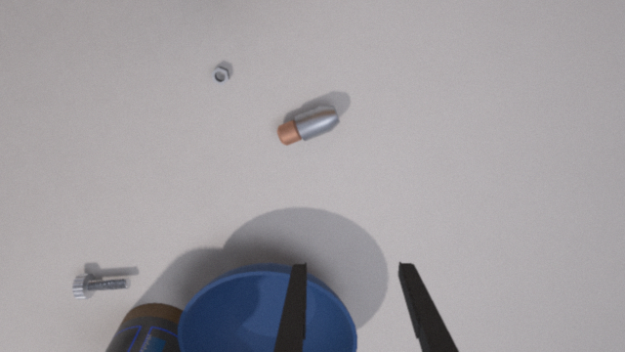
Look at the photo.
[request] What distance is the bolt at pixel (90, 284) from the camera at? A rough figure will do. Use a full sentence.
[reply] From where the picture was taken, the bolt at pixel (90, 284) is about 323 mm away.
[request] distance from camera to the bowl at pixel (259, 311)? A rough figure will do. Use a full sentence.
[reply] Looking through the camera, the bowl at pixel (259, 311) is about 342 mm away.
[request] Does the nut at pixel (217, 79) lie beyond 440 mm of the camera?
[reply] No.
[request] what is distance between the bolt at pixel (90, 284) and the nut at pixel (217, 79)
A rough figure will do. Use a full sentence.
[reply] The actual distance between the bolt at pixel (90, 284) and the nut at pixel (217, 79) is close to 189 mm.
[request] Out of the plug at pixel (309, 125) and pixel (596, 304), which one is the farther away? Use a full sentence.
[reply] From the camera's viewpoint, the farther of the plug at pixel (309, 125) and pixel (596, 304) is pixel (596, 304).
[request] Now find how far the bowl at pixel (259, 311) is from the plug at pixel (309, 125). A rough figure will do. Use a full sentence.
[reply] From the plug at pixel (309, 125) to the bowl at pixel (259, 311) it is 167 mm.
